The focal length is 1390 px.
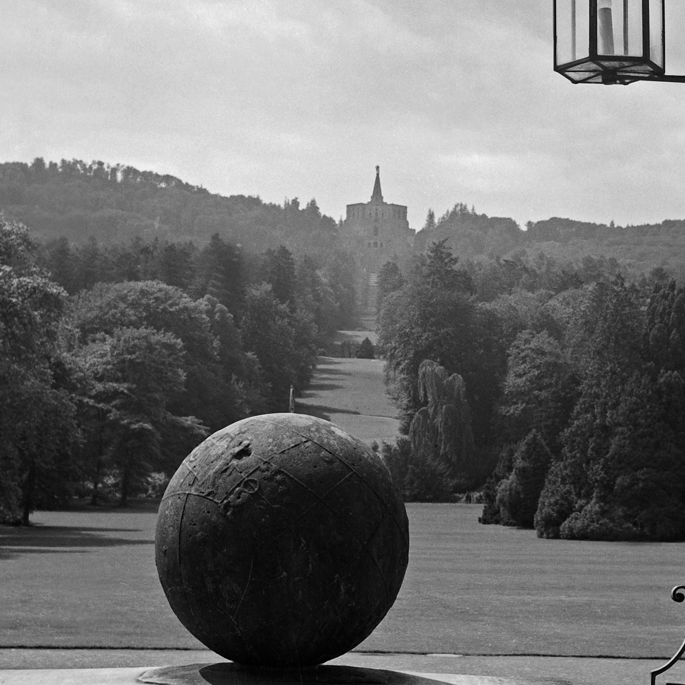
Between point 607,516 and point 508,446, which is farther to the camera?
point 508,446

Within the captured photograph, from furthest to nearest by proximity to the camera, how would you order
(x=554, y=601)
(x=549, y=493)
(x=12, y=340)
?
(x=549, y=493)
(x=12, y=340)
(x=554, y=601)

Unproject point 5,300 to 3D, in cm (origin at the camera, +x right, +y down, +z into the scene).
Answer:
(-1333, -171, 5592)

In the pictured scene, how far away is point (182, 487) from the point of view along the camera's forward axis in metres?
10.8

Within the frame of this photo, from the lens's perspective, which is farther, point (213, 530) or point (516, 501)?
point (516, 501)

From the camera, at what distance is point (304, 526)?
1034 centimetres

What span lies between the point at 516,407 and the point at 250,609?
69.7 meters

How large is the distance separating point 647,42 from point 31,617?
57.6ft

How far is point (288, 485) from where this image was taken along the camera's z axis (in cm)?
1043

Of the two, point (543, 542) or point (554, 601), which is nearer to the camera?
point (554, 601)

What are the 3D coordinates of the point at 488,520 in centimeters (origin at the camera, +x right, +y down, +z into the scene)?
(783, 948, 7484)

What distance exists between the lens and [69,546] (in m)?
46.6

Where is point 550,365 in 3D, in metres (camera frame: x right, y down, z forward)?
(11.95, 1.34, 79.54)

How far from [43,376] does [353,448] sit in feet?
167

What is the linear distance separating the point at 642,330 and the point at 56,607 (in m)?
47.5

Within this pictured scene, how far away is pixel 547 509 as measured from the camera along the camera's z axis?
67.6 m

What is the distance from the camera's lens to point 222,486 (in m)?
10.6

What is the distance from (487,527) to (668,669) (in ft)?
197

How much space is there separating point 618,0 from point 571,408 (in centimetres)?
6708

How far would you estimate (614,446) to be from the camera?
214 ft

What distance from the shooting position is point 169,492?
11.0 metres

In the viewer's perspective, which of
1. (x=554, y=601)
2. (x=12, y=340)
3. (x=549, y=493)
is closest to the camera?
(x=554, y=601)

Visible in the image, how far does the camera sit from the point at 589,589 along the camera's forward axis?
1416 inches
